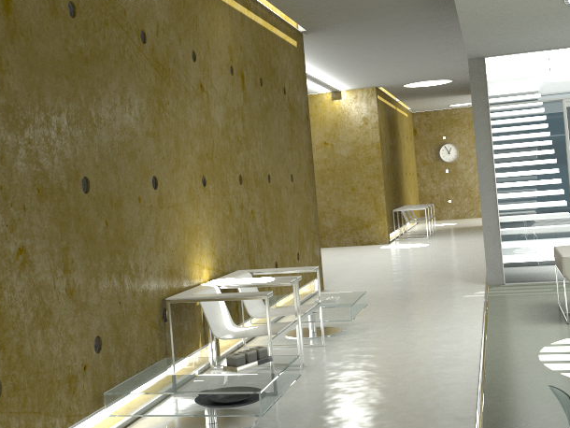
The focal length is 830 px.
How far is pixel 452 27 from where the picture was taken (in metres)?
11.1

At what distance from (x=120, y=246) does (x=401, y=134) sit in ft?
56.6

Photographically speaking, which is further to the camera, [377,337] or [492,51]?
[492,51]

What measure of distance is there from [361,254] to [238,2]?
8291 mm

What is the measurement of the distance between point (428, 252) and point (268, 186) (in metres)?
6.95

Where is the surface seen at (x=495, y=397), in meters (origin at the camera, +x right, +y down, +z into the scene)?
(1.25, 1.09, 5.05)

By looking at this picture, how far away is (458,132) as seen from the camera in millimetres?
24749

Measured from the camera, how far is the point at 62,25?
14.7 ft

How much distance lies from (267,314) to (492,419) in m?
1.54

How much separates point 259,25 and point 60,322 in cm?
506

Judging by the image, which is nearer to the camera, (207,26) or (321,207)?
(207,26)

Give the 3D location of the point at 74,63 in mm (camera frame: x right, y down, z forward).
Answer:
(-1187, -850, 4582)

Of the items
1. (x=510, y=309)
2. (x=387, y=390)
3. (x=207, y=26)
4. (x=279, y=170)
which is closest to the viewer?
(x=387, y=390)

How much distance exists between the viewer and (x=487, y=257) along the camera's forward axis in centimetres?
1001

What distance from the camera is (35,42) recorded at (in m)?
4.19

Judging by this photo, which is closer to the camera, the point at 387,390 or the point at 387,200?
the point at 387,390

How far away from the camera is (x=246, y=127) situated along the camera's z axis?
308 inches

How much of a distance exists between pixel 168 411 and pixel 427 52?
981cm

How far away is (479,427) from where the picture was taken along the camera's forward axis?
448cm

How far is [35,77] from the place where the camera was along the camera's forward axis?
4174 mm

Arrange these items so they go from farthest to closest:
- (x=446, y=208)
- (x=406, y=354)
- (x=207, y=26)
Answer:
(x=446, y=208)
(x=207, y=26)
(x=406, y=354)

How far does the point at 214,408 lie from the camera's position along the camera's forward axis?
454 cm

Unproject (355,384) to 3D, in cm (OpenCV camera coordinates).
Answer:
(47, 113, 561)
